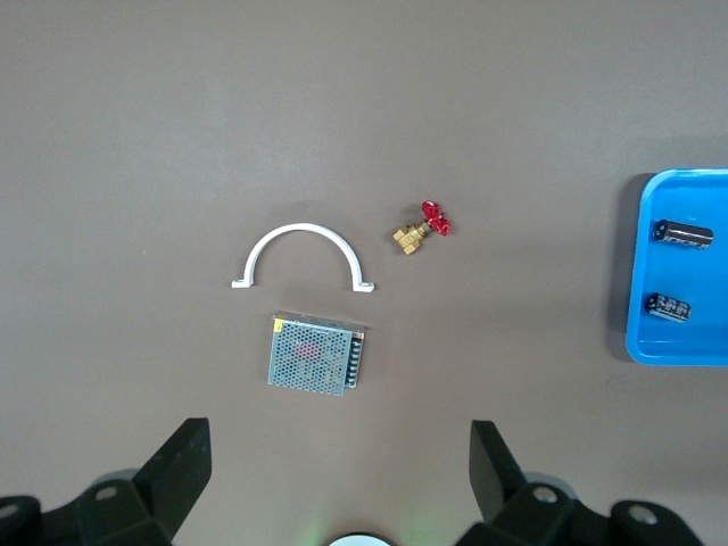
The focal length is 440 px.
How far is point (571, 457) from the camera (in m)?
0.665
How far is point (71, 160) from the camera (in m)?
0.622
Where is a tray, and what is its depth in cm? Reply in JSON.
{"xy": [683, 342], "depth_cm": 61.9}
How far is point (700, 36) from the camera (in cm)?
55.0
